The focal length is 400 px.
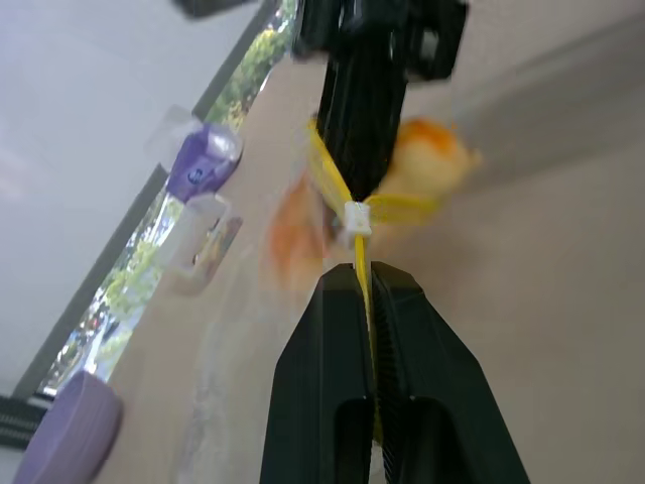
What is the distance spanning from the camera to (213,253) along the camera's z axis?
415mm

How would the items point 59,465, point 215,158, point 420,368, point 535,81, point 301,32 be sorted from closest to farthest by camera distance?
1. point 420,368
2. point 301,32
3. point 535,81
4. point 59,465
5. point 215,158

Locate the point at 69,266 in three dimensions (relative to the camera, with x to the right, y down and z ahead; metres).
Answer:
(-0.470, 0.041, 0.733)

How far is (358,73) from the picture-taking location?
0.132 m

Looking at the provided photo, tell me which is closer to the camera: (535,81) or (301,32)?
(301,32)

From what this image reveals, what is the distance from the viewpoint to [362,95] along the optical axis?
0.135 meters

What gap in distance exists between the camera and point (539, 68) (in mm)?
202

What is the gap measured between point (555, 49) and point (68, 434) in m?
0.452

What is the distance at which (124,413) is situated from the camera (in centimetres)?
37.4

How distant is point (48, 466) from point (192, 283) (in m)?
0.194

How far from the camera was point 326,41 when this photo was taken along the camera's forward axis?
0.421ft

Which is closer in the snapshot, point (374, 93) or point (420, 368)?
point (420, 368)

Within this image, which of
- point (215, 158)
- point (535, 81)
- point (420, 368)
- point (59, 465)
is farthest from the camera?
point (215, 158)

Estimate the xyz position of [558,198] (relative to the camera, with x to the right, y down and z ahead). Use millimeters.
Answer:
(94, -19, 157)

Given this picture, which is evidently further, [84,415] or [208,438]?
[84,415]

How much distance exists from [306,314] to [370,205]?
0.057m

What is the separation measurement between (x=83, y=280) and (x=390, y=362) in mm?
813

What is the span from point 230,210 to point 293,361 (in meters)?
0.384

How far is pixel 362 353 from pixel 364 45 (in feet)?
0.340

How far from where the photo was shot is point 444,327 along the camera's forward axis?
0.071 metres

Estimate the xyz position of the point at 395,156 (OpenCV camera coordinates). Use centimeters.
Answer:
(2.7, -3.3, 14.9)

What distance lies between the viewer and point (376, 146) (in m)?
0.142

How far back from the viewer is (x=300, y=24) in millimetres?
130
